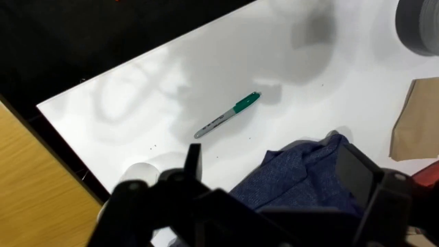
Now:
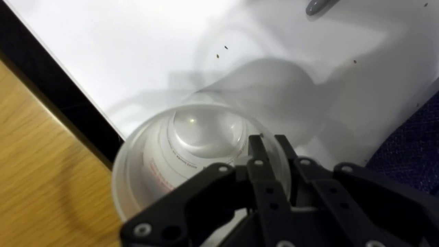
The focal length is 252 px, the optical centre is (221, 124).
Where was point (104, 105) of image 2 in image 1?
[88, 163]
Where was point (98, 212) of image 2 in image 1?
[79, 213]
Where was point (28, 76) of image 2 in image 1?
[48, 145]
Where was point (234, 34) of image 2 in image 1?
[158, 140]
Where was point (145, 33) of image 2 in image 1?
[114, 135]
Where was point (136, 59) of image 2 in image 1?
[108, 145]
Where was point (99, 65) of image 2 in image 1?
[88, 146]
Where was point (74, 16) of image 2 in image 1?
[78, 125]
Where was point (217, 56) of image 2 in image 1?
[149, 148]
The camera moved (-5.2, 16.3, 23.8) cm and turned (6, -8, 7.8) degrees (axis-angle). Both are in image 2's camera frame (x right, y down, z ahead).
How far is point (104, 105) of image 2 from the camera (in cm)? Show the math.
Same point in image 1: (88, 163)
Lens distortion: small
Corrected for the turn = (88, 163) rotated by (-6, 8, -7.8) degrees = (135, 202)
Disparity in y = 202 - 105 = 97 px
Pixels from centre = 202 - 124 = 78 px
Depth = (focal length * move down - pixels from centre * move ahead) / disparity = (252 * 16.3 - 78 * 23.8) / 97 = (4107.6 - 1856.4) / 97 = 2251.2 / 97 = 23.2 cm
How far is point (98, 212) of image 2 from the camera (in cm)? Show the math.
Same point in image 1: (79, 213)
Lens distortion: small
Corrected for the turn = (79, 213) rotated by (-6, 8, -7.8) degrees = (131, 253)
Disparity in y = 253 - 212 = 41 px
Pixels from centre = 253 - 124 = 129 px
Depth = (focal length * move down - pixels from centre * move ahead) / disparity = (252 * 16.3 - 129 * 23.8) / 41 = (4107.6 - 3070.2) / 41 = 1037.4 / 41 = 25.3 cm
